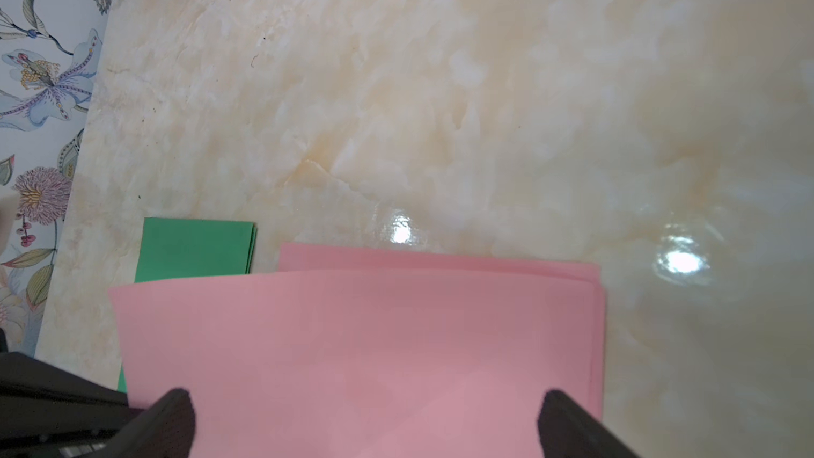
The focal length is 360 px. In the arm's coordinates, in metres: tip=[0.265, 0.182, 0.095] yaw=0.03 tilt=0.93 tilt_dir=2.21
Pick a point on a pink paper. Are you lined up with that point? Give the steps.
Pink paper: at (447, 338)
Spot straight below the gripper: (477, 376)
Gap right in the image ≈ -0.013 m
Gap up in the image ≈ 0.014 m
Image right, in the arm's axes = (cos(yaw), sin(yaw)) = (cos(0.03), sin(0.03)) = (1.000, 0.030)
Image up, in the arm's axes = (-sin(yaw), cos(yaw)) = (-0.030, 1.000)
Move = gap right × image right + gap up × image up = -0.013 × (1.000, 0.030) + 0.014 × (-0.030, 1.000) = (-0.013, 0.014) m
New position = tip + move = (0.265, 0.182) + (-0.013, 0.014) = (0.252, 0.196) m
Distance to move = √((-0.013)² + 0.014²) = 0.019 m
Lined up (within 0.02 m)? 0.019 < 0.02, so yes
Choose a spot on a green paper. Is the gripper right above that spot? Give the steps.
Green paper: at (186, 246)
Spot straight below the gripper: (477, 376)
Gap right in the image ≈ -0.269 m
Gap up in the image ≈ 0.077 m
Image right, in the arm's axes = (cos(yaw), sin(yaw)) = (cos(0.03), sin(0.03)) = (1.000, 0.030)
Image up, in the arm's axes = (-sin(yaw), cos(yaw)) = (-0.030, 1.000)
Move = gap right × image right + gap up × image up = -0.269 × (1.000, 0.030) + 0.077 × (-0.030, 1.000) = (-0.271, 0.069) m
New position = tip + move = (0.265, 0.182) + (-0.271, 0.069) = (-0.006, 0.251) m
Distance to move = √((-0.271)² + 0.069²) = 0.280 m
Lined up (within 0.02 m)? 0.280 ≥ 0.02, so no
